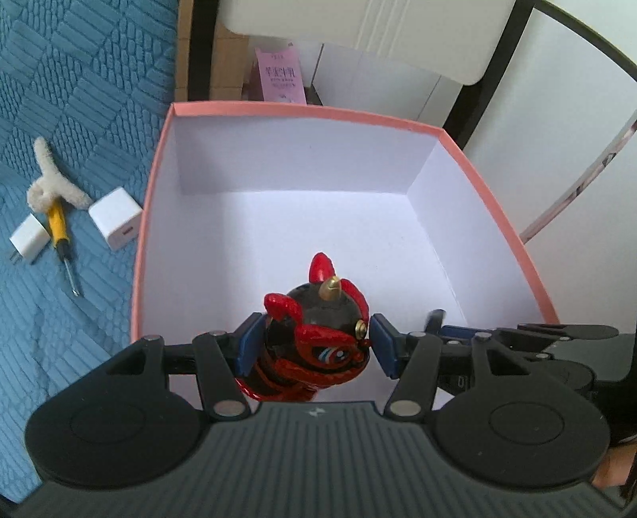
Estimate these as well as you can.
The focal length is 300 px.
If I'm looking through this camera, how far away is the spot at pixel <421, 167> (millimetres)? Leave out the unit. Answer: 290
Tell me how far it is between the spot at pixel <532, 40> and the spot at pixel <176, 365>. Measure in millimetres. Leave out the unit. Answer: 518
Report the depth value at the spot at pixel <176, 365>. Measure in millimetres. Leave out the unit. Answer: 86
